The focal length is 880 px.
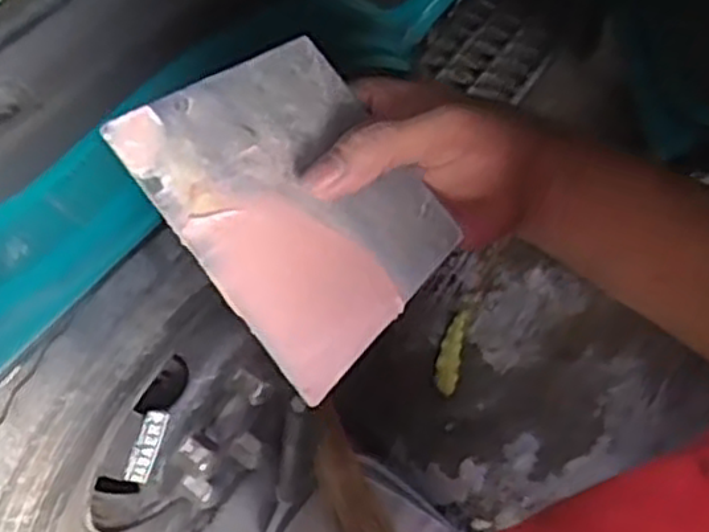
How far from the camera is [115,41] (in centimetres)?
64.0

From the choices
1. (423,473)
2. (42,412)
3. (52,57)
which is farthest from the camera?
(423,473)

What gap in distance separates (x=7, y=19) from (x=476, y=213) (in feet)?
1.43

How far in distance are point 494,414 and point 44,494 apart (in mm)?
965

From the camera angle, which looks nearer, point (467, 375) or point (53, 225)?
point (53, 225)

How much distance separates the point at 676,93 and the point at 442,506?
30.80 inches

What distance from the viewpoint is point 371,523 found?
137.0 cm

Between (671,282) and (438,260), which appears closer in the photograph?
(438,260)

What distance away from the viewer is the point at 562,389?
1684 millimetres

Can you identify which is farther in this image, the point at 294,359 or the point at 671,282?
the point at 671,282

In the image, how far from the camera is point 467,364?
5.491ft

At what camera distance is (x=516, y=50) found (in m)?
1.43

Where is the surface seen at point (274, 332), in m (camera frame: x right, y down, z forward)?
(-0.033, 0.028, 0.365)

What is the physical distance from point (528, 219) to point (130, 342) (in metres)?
0.52

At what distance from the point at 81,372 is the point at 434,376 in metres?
0.93

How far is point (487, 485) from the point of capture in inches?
60.76

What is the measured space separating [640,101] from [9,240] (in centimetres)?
97.2

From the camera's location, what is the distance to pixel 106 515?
117.4 cm

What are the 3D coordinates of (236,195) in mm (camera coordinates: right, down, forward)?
(-50, -30, 372)

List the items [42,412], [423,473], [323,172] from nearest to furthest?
[323,172]
[42,412]
[423,473]

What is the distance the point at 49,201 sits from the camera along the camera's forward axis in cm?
63.0

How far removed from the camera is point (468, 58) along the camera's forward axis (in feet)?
4.63

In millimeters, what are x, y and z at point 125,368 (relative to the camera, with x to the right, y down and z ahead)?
(-222, 99, 847)
